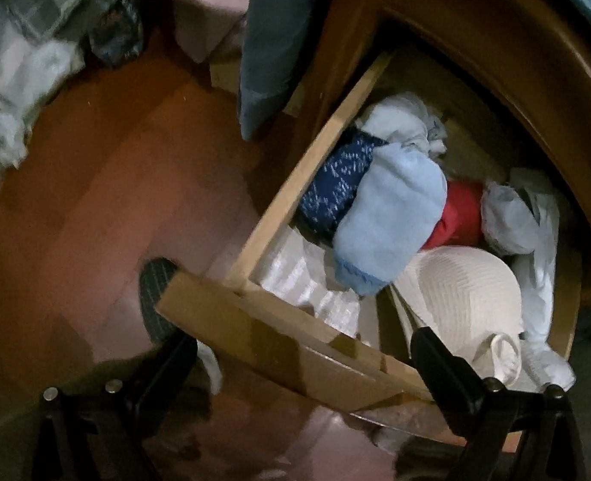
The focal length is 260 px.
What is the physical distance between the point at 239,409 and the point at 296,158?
1.395 ft

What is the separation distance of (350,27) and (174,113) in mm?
494

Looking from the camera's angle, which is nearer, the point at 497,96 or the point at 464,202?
the point at 497,96

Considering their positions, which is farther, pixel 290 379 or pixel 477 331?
pixel 477 331

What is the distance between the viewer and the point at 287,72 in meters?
0.201

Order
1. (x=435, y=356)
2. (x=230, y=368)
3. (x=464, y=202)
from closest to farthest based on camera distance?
(x=435, y=356)
(x=464, y=202)
(x=230, y=368)

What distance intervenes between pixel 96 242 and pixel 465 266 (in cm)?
57.6

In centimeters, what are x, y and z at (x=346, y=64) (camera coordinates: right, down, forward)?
(3.8, -13.6, 16.8)

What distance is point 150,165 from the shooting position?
1.519ft

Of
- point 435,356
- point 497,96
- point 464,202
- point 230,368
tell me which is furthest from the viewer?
point 230,368

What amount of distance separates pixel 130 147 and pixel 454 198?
22.97 inches

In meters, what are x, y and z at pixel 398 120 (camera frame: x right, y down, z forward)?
(0.087, -0.103, 0.197)

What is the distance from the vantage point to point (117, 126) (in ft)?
1.549

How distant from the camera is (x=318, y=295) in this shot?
19.9 centimetres

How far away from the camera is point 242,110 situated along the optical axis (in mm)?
259

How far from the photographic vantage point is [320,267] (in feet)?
0.670

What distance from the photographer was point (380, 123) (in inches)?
7.64

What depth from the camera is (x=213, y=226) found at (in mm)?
456

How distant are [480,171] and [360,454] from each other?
0.564 meters

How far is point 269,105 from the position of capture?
24.6 centimetres

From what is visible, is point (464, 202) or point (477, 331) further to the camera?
point (464, 202)

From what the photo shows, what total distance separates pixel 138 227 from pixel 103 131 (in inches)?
11.23

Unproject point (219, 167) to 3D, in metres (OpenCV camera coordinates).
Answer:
(-0.146, -0.141, 0.482)
